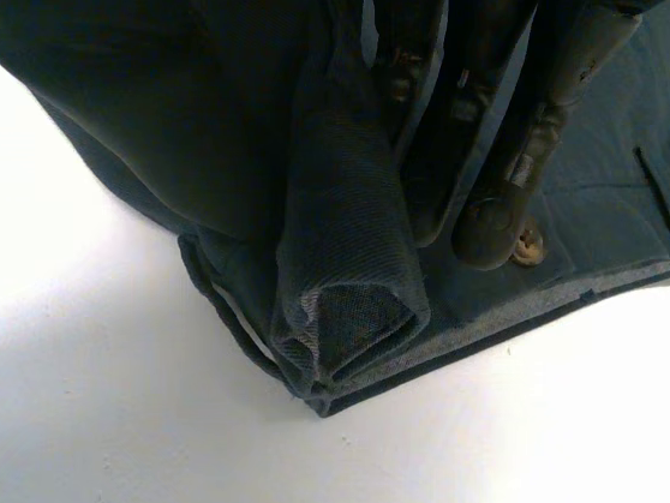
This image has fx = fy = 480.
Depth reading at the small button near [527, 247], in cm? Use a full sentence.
The distance between the lens and the small button near [527, 247] is 17.1 centimeters.
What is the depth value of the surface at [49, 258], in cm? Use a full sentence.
In this image, the depth of the surface at [49, 258] is roughly 11.7 centimeters.
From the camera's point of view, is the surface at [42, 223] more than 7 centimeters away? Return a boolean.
true
